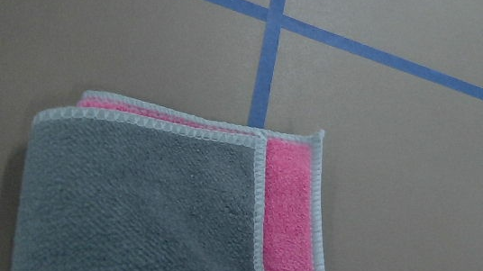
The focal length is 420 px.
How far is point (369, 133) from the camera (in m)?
0.271
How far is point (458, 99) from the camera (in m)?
0.311
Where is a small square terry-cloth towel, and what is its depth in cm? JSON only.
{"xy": [135, 234], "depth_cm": 17.6}
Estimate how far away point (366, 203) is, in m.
0.253
